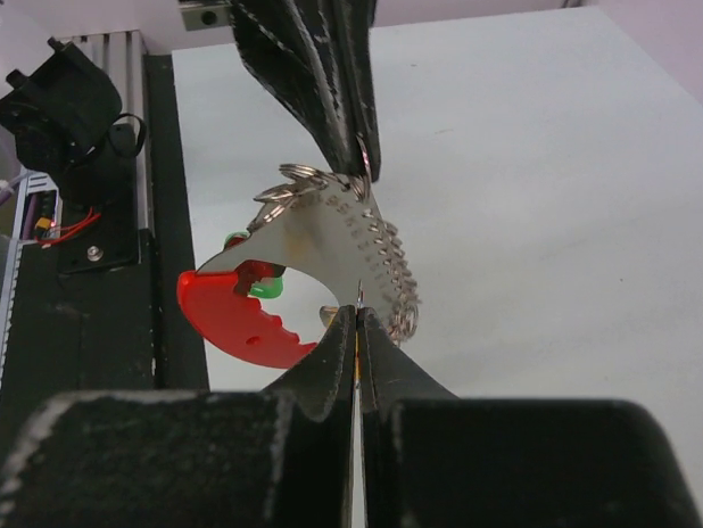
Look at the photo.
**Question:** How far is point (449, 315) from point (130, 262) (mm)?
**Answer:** 308mm

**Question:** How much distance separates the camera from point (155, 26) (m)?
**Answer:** 0.643m

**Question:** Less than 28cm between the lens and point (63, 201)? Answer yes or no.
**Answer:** no

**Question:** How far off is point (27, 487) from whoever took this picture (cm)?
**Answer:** 3.1cm

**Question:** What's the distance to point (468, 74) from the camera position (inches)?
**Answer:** 24.3in

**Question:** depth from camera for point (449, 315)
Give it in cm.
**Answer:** 41.7cm

